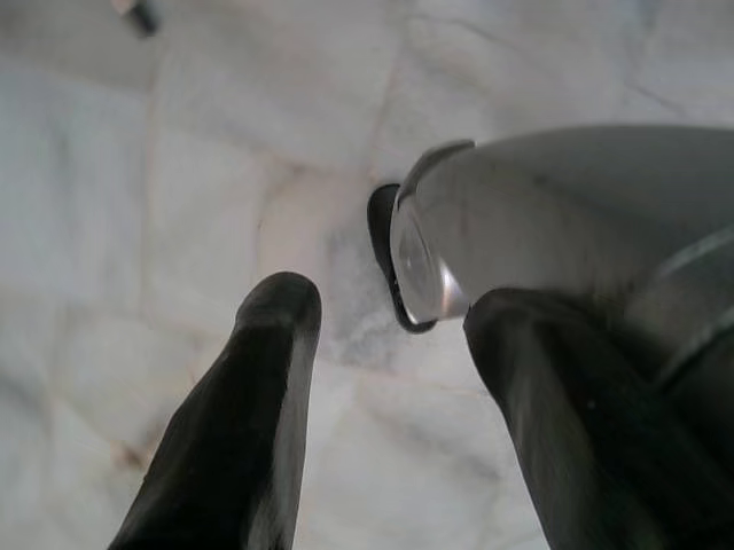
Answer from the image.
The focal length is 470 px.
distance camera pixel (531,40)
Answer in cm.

54.1 cm

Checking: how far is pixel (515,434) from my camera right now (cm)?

8.4 cm

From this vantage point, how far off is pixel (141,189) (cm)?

58.1 cm

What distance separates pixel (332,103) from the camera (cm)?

55.0 cm

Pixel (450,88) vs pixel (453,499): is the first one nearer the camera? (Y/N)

Y

